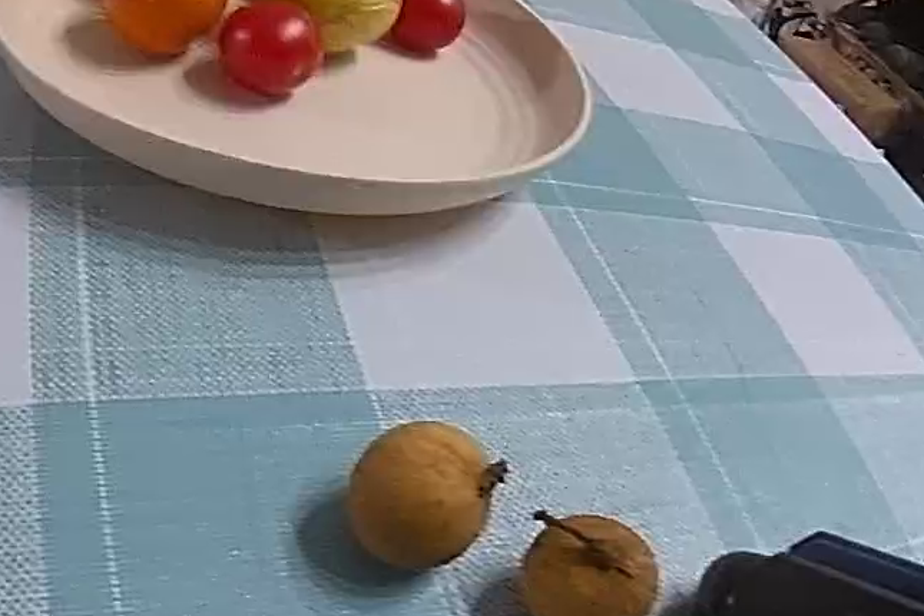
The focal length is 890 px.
camera-nearest of the small brownish-yellow fruit seen at (421, 486) and the tomato seen at (271, 46) ... the small brownish-yellow fruit
